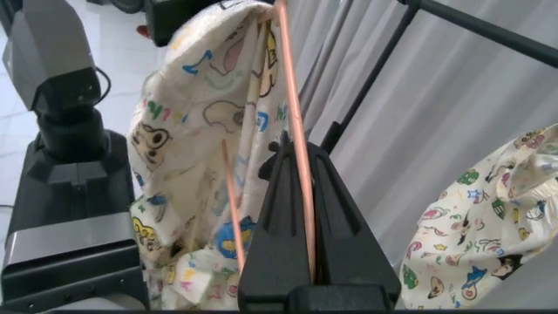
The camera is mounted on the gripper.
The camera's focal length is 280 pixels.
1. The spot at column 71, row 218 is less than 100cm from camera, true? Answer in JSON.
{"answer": true}
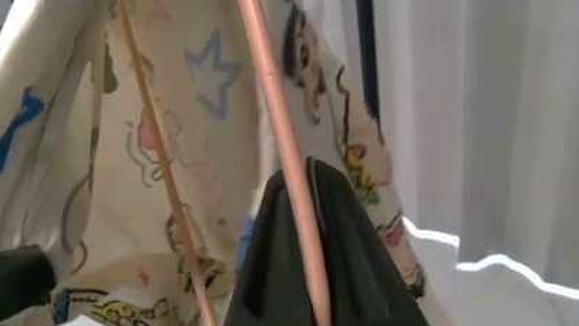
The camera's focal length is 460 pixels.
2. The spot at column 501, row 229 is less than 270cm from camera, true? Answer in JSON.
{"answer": true}
